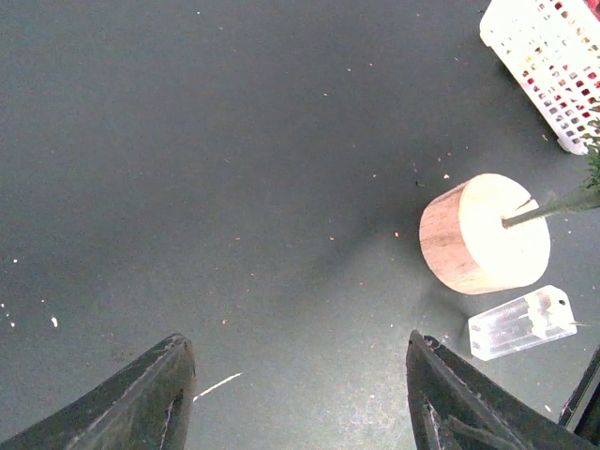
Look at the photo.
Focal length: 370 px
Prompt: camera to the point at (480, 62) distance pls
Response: 42.1 centimetres.

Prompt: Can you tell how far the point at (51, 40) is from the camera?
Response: 26.4 centimetres.

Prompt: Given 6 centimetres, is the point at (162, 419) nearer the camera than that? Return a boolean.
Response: False

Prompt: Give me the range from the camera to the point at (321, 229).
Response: 29.3 centimetres.

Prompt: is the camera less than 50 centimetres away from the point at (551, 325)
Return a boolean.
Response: True

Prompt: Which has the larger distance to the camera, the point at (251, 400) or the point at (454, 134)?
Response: The point at (454, 134).

